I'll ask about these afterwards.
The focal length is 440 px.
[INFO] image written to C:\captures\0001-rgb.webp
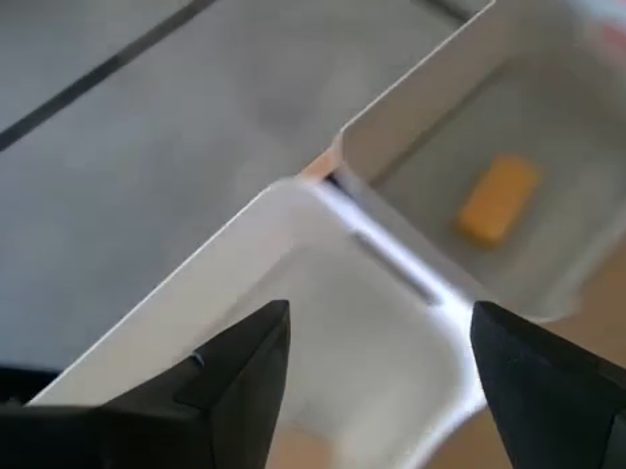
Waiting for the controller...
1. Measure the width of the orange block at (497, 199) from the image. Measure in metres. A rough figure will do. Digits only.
0.03
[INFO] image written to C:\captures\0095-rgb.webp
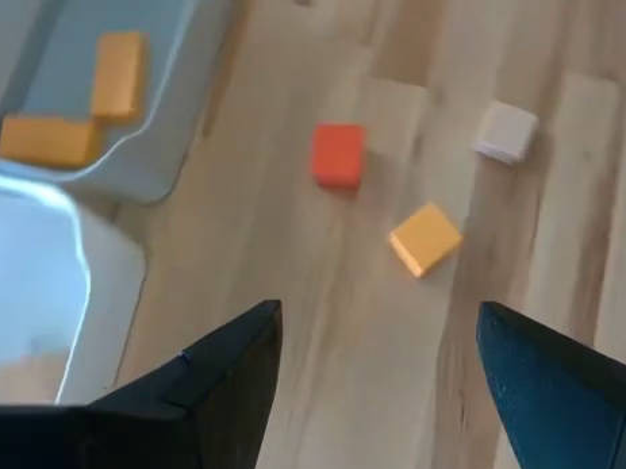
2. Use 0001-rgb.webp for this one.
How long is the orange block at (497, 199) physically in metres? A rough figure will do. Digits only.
0.07
